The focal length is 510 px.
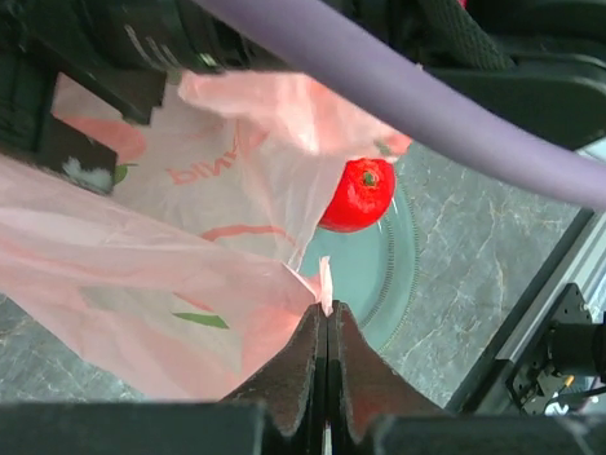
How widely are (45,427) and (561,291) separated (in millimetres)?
702

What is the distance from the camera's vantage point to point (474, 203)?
0.563m

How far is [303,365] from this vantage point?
3.80 inches

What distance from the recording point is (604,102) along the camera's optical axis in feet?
0.419

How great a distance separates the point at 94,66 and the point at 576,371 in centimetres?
58.9

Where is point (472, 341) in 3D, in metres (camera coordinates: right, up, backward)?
(0.181, -0.122, -0.527)

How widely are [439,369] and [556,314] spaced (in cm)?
21.7

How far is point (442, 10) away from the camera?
0.127m

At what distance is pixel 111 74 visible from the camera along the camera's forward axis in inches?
7.48

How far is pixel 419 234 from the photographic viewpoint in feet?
1.649

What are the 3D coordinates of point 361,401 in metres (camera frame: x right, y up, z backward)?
(0.009, -0.028, -0.079)

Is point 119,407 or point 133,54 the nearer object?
point 119,407

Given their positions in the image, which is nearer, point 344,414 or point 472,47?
point 344,414

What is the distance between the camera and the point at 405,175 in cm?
50.5

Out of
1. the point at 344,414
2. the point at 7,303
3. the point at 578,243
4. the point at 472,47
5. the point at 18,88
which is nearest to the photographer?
the point at 344,414

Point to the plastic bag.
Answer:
(107, 274)

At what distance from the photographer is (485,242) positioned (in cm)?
56.4

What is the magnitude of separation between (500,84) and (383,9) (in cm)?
3.9
